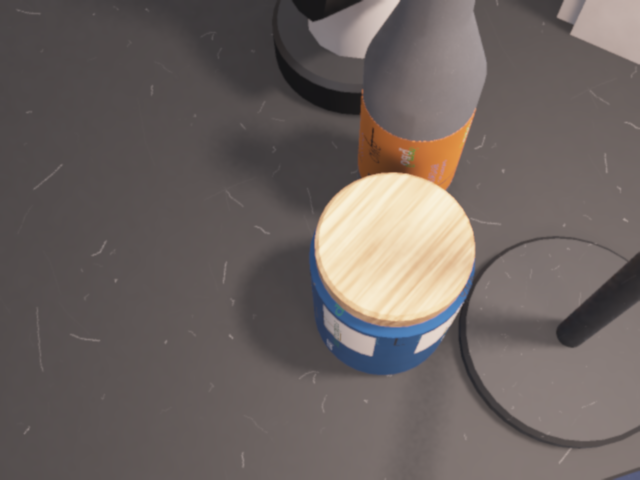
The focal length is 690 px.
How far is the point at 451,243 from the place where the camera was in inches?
12.96

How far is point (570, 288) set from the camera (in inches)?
16.70

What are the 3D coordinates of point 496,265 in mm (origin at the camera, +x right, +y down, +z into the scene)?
(110, 16, 431)

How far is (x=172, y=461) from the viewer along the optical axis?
1.324 ft

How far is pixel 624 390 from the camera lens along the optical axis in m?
0.40

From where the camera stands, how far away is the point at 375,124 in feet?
1.17

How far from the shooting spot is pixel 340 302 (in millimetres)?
326

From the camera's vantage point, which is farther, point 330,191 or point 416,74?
point 330,191

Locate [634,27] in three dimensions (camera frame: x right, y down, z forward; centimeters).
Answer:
(21.7, -14.6, 47.8)

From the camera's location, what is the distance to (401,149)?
36.0 cm

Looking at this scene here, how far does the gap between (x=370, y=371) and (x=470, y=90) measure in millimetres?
174

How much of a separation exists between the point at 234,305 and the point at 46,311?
0.12 metres

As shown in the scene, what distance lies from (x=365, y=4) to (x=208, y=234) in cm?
17.6

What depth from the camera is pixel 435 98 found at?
32.1 centimetres

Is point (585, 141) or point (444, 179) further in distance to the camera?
point (585, 141)

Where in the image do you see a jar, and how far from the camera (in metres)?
(389, 271), 0.324 metres

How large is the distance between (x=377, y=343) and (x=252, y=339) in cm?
11.1

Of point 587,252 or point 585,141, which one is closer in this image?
point 587,252
